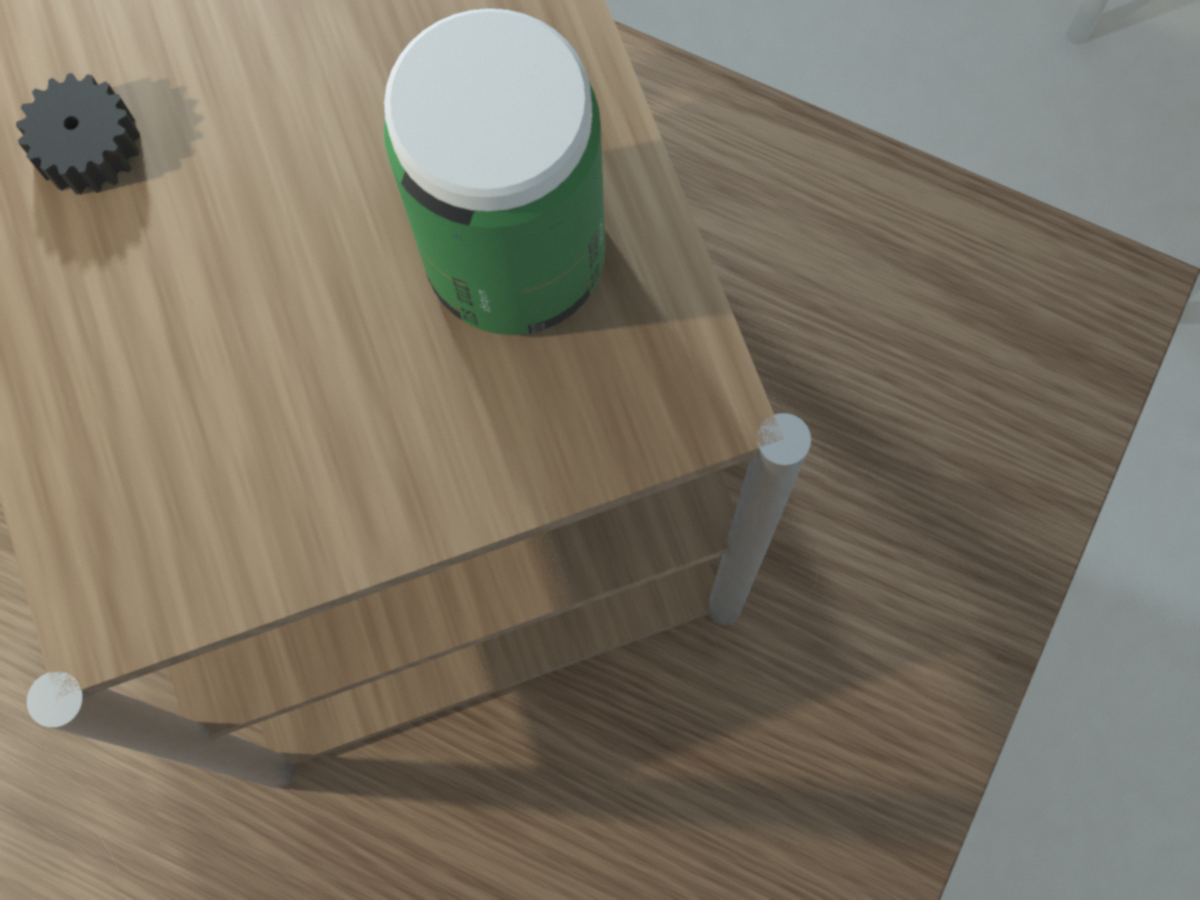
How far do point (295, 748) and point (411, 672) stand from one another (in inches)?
3.29

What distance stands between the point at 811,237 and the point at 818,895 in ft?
1.394

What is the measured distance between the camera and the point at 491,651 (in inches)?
39.54

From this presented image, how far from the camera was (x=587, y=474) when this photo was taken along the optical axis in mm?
629

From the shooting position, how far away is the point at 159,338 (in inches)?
25.45

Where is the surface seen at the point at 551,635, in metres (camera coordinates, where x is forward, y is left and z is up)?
(1.006, 0.030, -0.115)

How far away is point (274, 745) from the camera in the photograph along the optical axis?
99.2cm

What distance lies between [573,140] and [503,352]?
0.140 m

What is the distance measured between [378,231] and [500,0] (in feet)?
0.376

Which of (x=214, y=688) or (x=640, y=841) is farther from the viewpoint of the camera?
(x=640, y=841)

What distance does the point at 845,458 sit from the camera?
1047mm

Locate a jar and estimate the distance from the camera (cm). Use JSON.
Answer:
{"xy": [499, 168], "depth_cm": 51.7}

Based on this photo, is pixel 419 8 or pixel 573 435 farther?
pixel 419 8

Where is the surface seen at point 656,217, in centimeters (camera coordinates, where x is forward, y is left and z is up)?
(65.6, -2.3, 9.4)

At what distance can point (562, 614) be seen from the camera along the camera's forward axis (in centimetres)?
101.0

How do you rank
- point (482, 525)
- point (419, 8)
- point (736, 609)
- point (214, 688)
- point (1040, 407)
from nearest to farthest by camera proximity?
1. point (482, 525)
2. point (419, 8)
3. point (214, 688)
4. point (736, 609)
5. point (1040, 407)

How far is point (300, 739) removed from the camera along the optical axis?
3.256ft

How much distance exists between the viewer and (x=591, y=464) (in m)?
0.630
